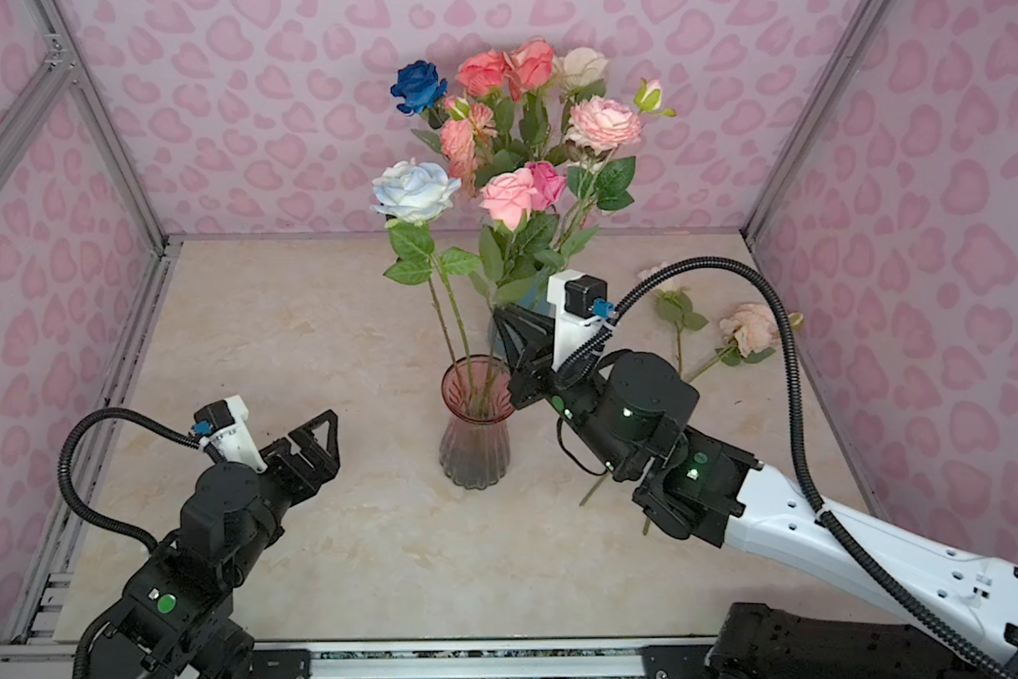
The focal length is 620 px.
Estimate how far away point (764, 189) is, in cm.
118.5
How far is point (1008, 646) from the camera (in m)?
0.402
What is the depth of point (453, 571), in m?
0.834
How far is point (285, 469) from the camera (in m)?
0.664
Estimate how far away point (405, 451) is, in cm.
95.0
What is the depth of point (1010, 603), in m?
0.415
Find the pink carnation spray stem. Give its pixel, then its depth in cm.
(461, 136), 76.3 cm
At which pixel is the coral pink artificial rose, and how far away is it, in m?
(480, 72), 0.814 m
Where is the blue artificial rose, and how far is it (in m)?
(420, 88), 0.793 m
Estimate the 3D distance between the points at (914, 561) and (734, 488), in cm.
12.1
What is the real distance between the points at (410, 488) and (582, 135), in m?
0.555
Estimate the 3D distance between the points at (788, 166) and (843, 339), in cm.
31.7
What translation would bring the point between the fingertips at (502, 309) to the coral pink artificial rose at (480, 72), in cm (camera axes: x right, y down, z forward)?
-1.1, -30.4, 13.4
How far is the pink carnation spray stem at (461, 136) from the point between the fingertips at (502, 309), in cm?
22.8
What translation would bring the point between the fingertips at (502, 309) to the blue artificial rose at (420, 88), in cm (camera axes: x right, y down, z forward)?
-9.0, -27.8, 11.3
